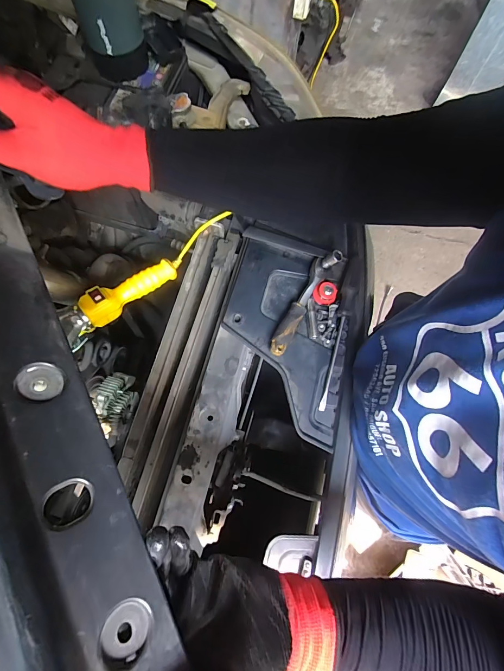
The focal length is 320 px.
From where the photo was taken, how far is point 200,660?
8.37 inches

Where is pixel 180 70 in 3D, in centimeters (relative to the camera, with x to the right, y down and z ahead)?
(-13.3, -49.4, 58.8)

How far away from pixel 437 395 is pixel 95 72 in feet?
2.41

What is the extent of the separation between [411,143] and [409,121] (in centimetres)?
1.8

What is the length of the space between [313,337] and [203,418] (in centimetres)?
20.4

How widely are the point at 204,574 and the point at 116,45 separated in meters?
0.72

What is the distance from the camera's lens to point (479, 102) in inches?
9.74

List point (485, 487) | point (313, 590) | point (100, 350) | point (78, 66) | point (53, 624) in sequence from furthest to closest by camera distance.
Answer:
point (100, 350) > point (78, 66) > point (313, 590) > point (485, 487) > point (53, 624)

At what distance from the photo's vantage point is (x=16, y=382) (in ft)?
0.75

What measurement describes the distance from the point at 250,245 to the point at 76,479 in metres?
0.41

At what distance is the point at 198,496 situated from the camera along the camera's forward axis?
43.1 centimetres

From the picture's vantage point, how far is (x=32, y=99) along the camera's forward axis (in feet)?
0.81

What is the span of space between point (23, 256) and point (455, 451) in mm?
395

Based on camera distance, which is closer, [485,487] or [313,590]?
[485,487]

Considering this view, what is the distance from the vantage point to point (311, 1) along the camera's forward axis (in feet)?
3.50

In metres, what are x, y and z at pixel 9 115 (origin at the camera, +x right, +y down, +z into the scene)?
(-0.191, -0.174, 0.249)

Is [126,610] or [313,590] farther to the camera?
[313,590]

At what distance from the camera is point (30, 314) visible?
0.25 meters

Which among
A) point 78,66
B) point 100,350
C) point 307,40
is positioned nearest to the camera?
point 78,66

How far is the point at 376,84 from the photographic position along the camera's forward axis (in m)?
2.14

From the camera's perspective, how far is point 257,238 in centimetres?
51.5

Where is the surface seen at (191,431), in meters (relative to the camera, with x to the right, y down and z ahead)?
(-0.085, 0.133, 0.451)

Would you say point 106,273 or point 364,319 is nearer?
point 364,319
